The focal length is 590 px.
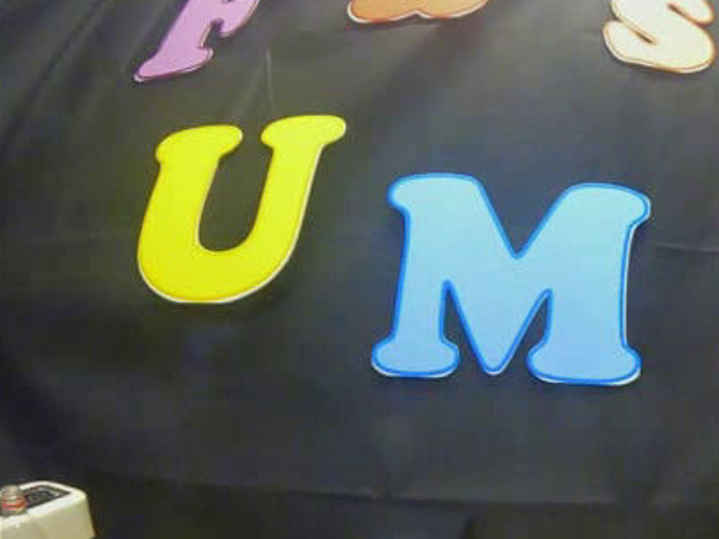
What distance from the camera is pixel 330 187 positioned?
2.659 feet

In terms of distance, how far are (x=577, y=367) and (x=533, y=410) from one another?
0.082 m

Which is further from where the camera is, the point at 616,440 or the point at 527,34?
the point at 527,34

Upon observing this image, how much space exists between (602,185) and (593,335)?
23.0cm

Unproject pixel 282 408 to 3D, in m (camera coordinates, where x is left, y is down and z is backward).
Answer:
(0.113, 0.199, -0.756)

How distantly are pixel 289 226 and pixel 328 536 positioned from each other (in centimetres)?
47.6

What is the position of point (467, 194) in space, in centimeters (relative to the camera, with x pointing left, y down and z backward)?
(-13.6, -11.1, -74.5)

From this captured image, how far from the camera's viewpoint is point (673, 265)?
2.111ft

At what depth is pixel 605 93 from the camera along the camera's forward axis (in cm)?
74.0

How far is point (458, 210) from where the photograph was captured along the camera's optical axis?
742 mm

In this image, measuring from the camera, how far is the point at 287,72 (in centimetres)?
90.5

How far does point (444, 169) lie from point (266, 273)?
286 mm

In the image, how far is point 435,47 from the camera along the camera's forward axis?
2.750 feet

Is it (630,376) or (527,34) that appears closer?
(630,376)

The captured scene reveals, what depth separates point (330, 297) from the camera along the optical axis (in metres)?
0.767

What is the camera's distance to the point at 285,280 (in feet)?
2.609

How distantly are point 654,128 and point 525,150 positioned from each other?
0.184 meters

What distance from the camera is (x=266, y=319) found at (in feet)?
2.597

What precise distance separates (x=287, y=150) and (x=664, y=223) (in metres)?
0.555

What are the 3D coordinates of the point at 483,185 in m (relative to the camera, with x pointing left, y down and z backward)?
(-0.156, -0.126, -0.743)
